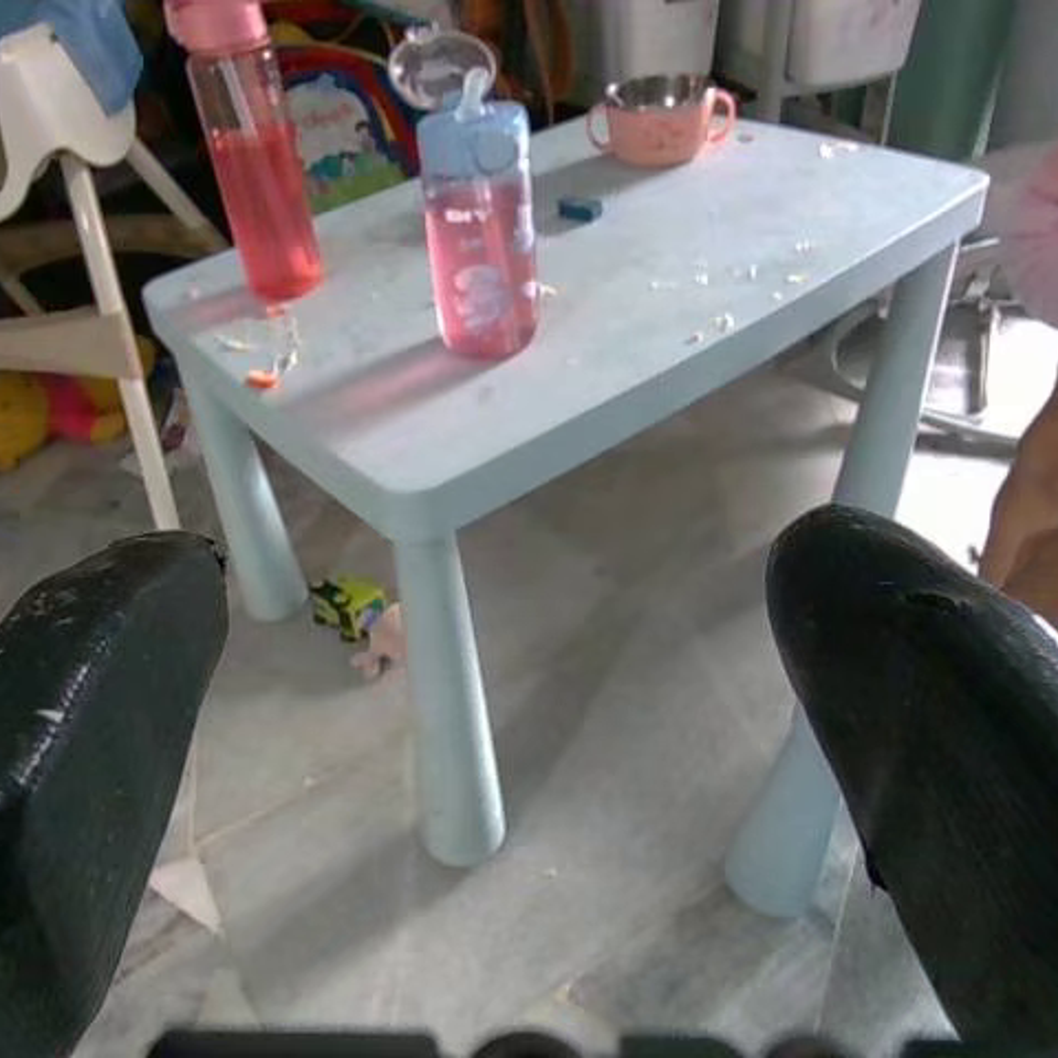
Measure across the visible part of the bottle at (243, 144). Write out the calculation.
Real span ≈ 7.6 cm
Edges: (210, 155), (294, 129)
Span in pixels = √((294 − 210)² + (155 − 129)²) = 88 px
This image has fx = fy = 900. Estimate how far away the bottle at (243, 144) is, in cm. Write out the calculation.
Depth = focal length × real span / span in pixels = 900 × 7.6 / 88 = 77.7 cm
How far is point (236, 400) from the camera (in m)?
0.748
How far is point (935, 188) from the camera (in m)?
0.857
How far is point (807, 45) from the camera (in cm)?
140.6
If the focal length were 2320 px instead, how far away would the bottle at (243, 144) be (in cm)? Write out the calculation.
Depth = focal length × real span / span in pixels = 2320 × 7.6 / 88 = 200.4 cm
